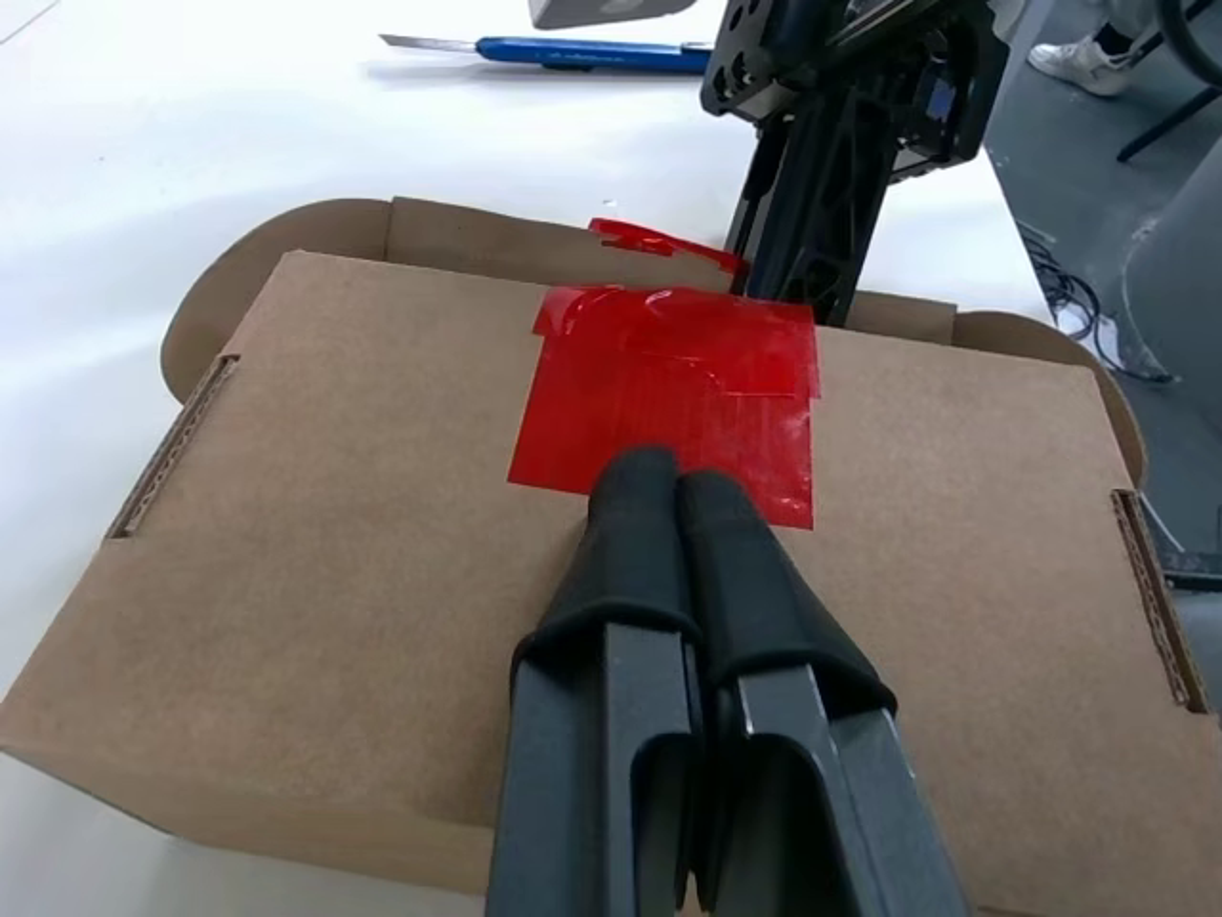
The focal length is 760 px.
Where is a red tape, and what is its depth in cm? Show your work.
Location: (673, 390)
Opposite edges: (533, 374), (810, 418)
Size in pixels = sqrt((810 - 533)^2 + (418 - 374)^2) = 280 px
Actual size: about 4.5 cm
Distance = focal length * actual size / size in pixels = 760 * 4.5 / 280 = 12.2 cm
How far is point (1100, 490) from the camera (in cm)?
11.7
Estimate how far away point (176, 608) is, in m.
0.089
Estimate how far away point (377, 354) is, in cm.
12.1
